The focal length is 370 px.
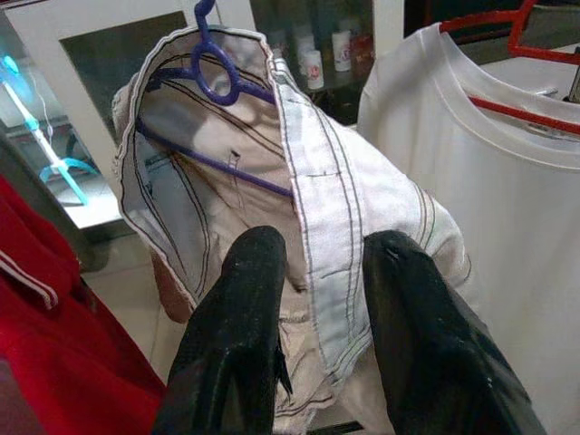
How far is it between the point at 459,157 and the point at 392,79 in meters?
0.100

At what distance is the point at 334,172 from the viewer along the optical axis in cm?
14.3

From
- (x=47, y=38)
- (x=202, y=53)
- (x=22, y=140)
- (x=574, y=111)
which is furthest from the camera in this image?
(x=22, y=140)

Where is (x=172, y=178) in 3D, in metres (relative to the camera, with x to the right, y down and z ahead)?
(-0.091, -0.031, 0.277)

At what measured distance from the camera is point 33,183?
97.7 cm

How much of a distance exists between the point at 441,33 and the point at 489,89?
6.3 centimetres

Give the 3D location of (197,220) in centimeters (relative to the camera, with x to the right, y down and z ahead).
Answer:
(-7.5, 0.1, 28.8)

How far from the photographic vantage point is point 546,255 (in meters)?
0.336

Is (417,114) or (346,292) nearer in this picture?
(346,292)

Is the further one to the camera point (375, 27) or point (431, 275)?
point (375, 27)

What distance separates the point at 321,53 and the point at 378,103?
540 mm

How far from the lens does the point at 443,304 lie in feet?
0.214

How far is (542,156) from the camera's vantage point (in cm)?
30.4

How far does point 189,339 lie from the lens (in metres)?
0.064

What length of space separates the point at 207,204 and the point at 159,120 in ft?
0.241

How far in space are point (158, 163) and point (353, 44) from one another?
69.0cm

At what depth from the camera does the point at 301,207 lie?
131 millimetres

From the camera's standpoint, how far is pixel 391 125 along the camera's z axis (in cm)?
38.3

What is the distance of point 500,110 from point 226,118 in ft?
0.753

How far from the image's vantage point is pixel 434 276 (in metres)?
0.072

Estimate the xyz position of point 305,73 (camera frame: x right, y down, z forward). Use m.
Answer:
(0.030, -0.327, 0.818)

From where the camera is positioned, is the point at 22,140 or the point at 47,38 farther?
the point at 22,140

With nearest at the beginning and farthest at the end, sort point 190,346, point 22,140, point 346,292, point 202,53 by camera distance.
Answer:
point 190,346
point 346,292
point 202,53
point 22,140
